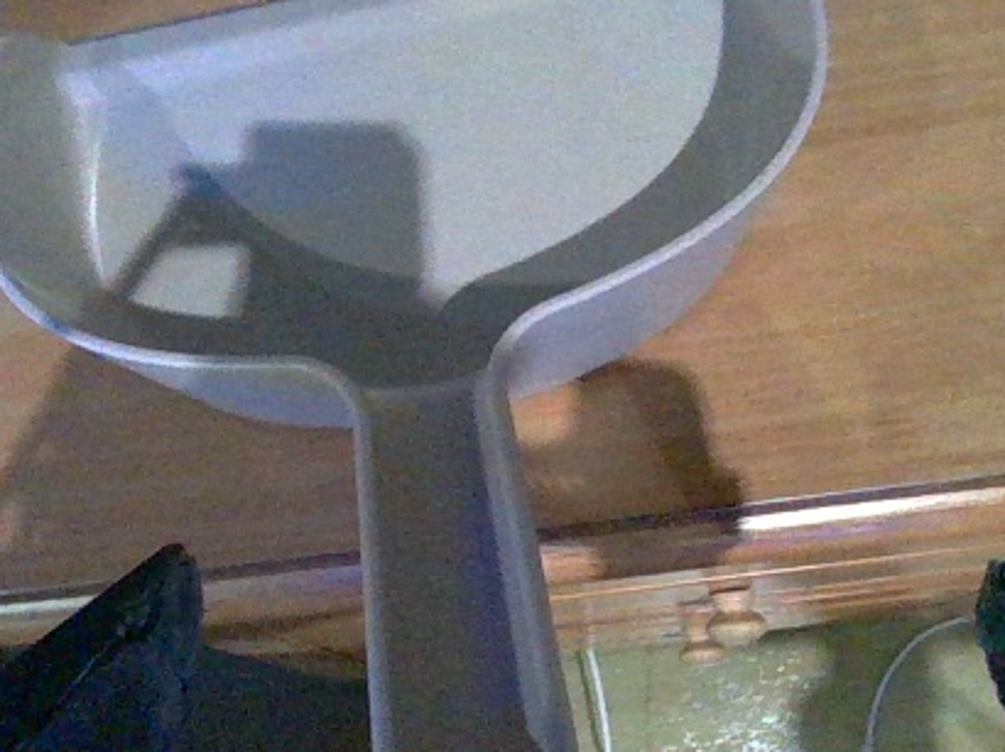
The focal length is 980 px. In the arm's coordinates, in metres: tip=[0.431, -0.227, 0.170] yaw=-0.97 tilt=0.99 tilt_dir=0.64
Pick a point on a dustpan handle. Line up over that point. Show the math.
Dustpan handle: pixel (457, 714)
Going straight down, the gripper lands at: (570, 682)
Offset right in the picture: about -0.019 m
Offset up in the picture: about -0.004 m
Picture right, in the arm's axes = (cos(yaw), sin(yaw)) = (cos(-0.97), sin(-0.97)) = (0.565, -0.825)
Picture up, in the arm's axes = (-sin(yaw), cos(yaw)) = (0.825, 0.565)
Move = offset right * picture right + offset up * picture up = -0.019 * (0.565, -0.825) + (-0.004) * (0.825, 0.565) = (-0.014, 0.013) m
Target = tip + move = (0.431, -0.227) + (-0.014, 0.013) = (0.417, -0.214) m
Distance to move = sqrt((-0.014)^2 + 0.013^2) = 0.019 m
Lined up before moving (within 0.02 m)? 0.019 < 0.02, so yes
